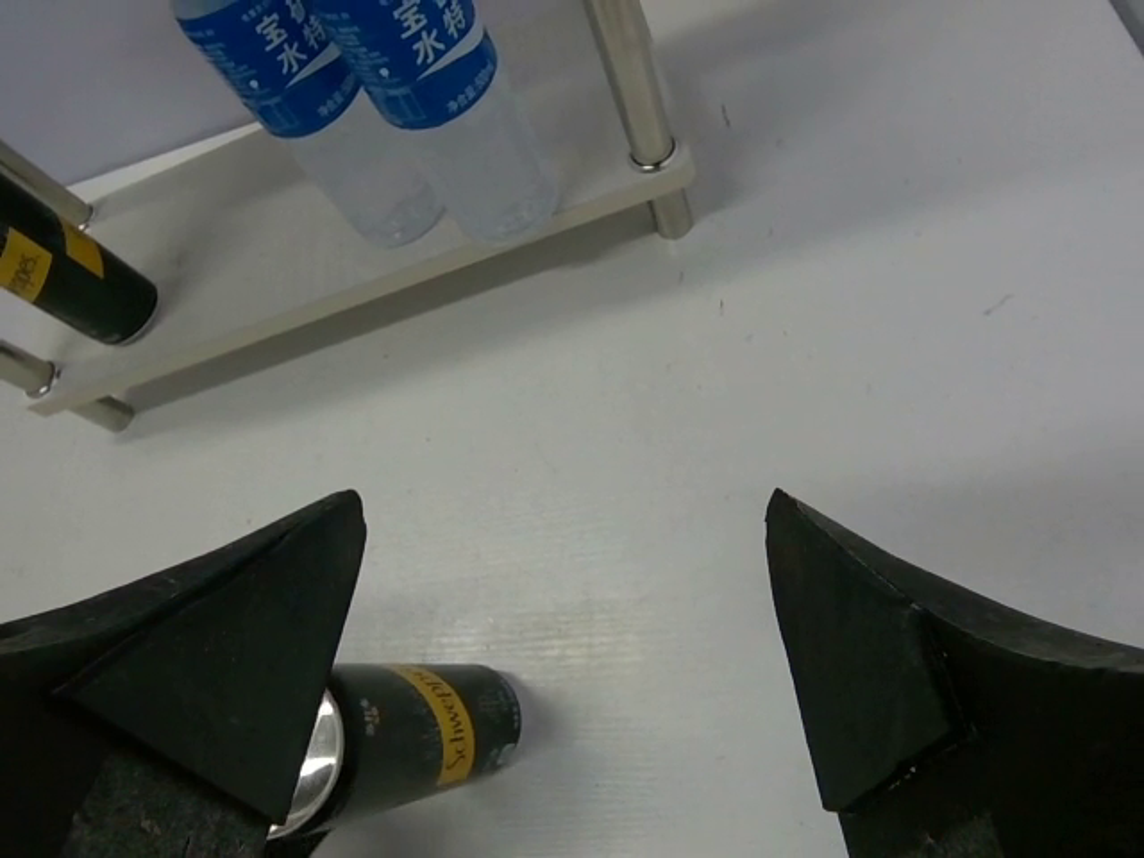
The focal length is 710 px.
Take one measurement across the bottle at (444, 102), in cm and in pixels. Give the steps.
Real span: about 5.3 cm
Edge pixels: (405, 129), (497, 68)
Apparent span = sqrt((497 - 405)^2 + (129 - 68)^2) = 110 px
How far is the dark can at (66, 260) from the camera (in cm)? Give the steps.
Real span: about 5.4 cm
Edge pixels: (36, 305), (85, 234)
Apparent span = sqrt((85 - 36)^2 + (305 - 234)^2) = 86 px
Depth = focal length * real span / apparent span = 710 * 5.4 / 86 = 44.6 cm
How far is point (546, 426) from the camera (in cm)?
43.5
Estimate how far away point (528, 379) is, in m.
0.453
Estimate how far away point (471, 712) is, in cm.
31.8
